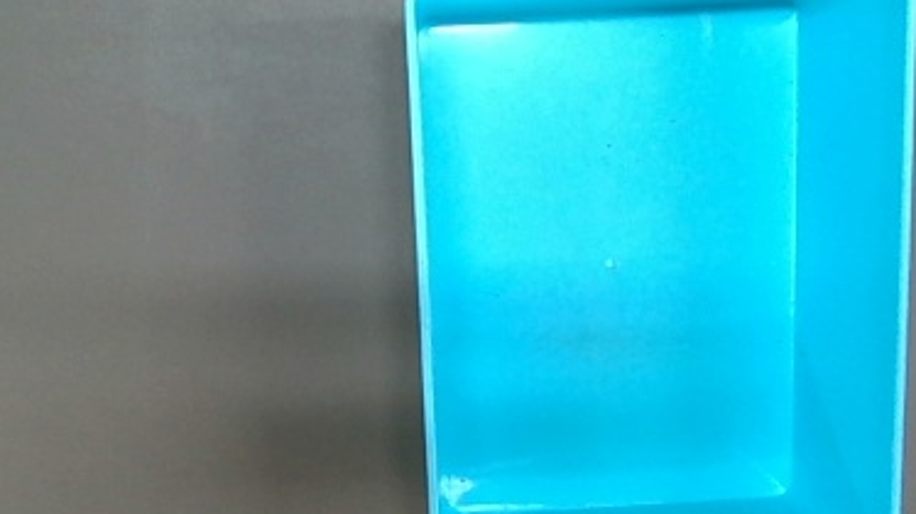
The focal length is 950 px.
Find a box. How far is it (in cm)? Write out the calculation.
Position in the image: (853, 263)
Edges: (420, 294), (907, 271)
Apparent size = sqrt((907 - 420)^2 + (294 - 271)^2) = 488 px
Physical size: about 25.5 cm
Distance from the camera = focal length * physical size / apparent size = 950 * 25.5 / 488 = 49.6 cm
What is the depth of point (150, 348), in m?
0.56
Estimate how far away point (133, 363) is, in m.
0.57
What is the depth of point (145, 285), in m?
0.56
